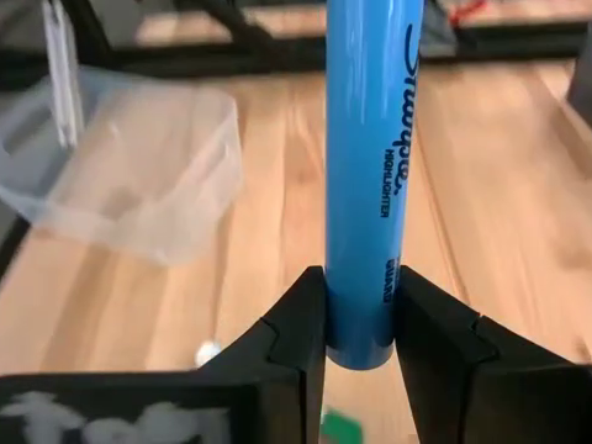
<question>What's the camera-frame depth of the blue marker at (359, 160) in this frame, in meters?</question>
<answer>0.076</answer>
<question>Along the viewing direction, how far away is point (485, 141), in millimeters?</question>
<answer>399</answer>
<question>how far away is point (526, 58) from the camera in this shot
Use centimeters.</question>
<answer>47.4</answer>
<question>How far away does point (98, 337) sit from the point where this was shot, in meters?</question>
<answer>0.309</answer>
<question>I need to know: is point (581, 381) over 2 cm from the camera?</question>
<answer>yes</answer>
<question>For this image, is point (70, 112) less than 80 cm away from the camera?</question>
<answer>yes</answer>
